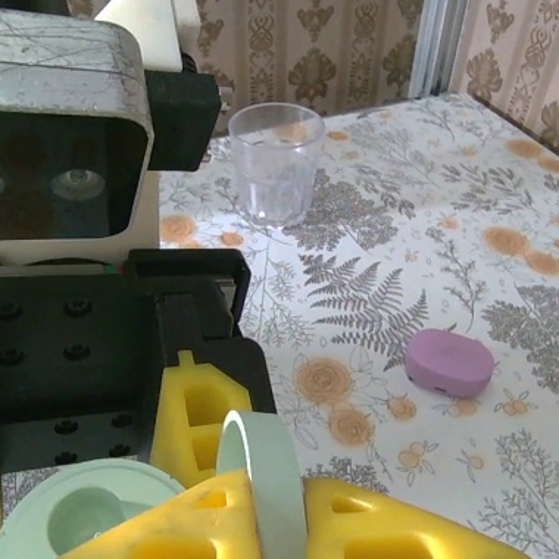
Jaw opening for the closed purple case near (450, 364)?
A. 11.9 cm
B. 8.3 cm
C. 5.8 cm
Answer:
C.
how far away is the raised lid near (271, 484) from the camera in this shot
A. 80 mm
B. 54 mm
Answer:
A.
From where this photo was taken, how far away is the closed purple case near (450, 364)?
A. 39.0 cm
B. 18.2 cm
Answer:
A.
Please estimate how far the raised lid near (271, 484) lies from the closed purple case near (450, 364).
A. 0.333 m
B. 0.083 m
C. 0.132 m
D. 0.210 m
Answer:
A.
